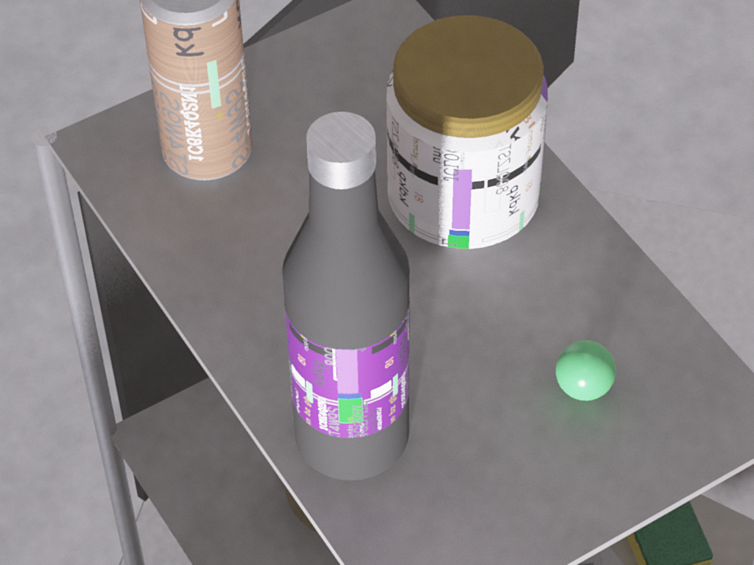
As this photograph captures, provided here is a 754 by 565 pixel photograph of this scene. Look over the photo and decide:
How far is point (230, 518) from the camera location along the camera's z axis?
1.383m

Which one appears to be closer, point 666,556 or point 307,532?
point 307,532

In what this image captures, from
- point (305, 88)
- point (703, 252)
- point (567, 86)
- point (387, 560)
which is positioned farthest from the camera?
point (567, 86)

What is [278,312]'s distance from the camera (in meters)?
1.103

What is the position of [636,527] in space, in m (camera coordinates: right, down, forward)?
(0.132, 0.125, 1.019)

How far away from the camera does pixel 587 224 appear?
3.735ft

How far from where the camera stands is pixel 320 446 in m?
1.018

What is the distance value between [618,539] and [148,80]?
2.079 m

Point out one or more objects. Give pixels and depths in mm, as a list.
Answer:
- jar (465,131): 1049 mm

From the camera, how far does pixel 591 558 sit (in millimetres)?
1317

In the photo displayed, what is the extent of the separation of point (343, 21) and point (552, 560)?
15.62 inches

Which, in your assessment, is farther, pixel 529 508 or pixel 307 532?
pixel 307 532

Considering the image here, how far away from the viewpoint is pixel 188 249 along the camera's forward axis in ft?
3.708

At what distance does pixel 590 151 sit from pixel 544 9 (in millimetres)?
1130

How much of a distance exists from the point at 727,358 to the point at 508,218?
0.466 ft

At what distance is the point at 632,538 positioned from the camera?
67.46 inches

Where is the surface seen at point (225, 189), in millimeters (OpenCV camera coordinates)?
(-87, -54, 1157)

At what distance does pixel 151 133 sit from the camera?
3.887 feet
